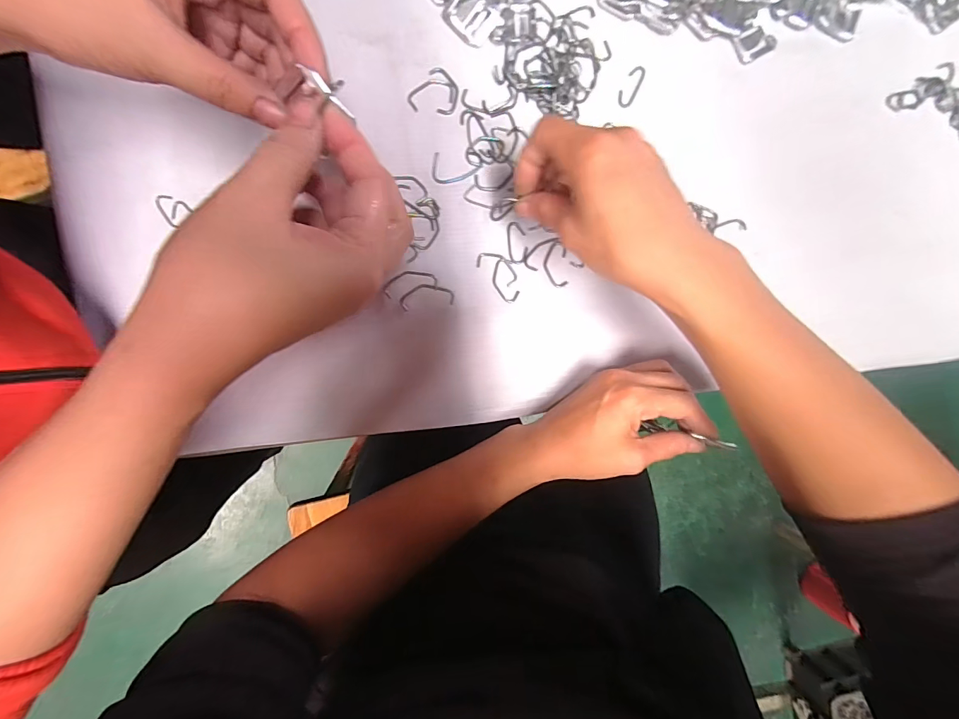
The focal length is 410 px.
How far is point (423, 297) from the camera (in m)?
0.298
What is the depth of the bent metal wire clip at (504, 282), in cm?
30.9
